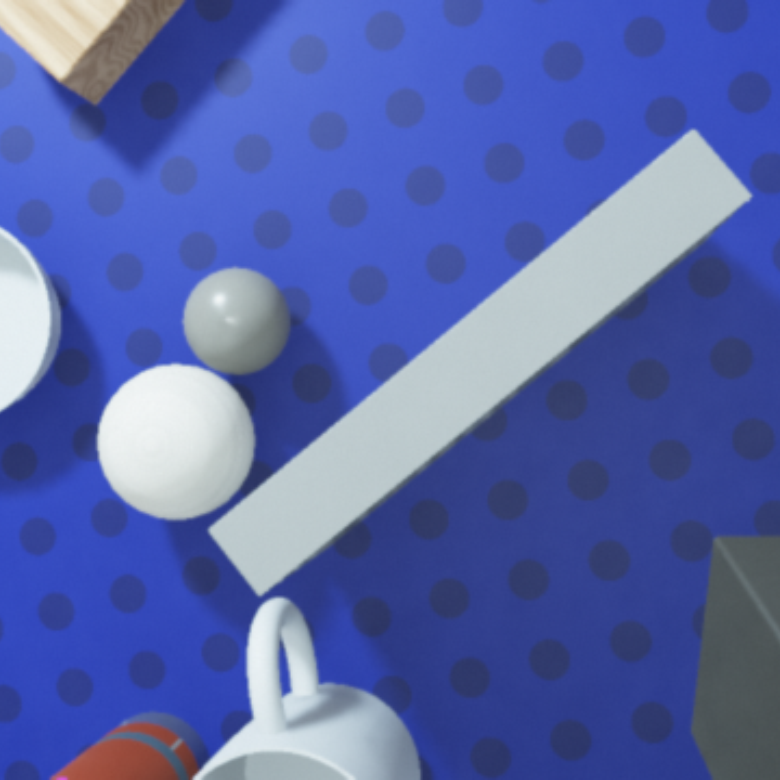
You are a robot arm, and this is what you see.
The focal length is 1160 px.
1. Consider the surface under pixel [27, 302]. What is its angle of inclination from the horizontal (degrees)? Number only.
0
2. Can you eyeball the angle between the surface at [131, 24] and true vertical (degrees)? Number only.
0
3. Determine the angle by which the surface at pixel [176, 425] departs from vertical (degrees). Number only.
68
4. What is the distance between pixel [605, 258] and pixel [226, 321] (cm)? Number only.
14.7
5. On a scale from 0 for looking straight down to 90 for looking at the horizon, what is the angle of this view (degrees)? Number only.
8
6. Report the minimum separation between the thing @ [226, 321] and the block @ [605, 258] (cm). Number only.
4.2
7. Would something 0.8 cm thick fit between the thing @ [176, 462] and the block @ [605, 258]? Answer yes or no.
yes
